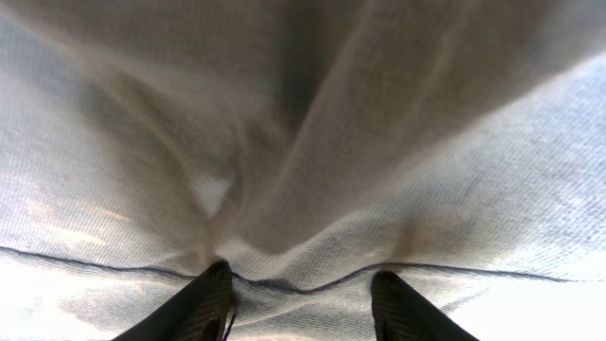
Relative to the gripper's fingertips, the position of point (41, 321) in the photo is lower.
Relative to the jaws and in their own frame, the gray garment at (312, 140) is 0.3 cm right, 4.8 cm up and 0.7 cm back.
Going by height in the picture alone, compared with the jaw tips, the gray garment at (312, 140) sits higher.
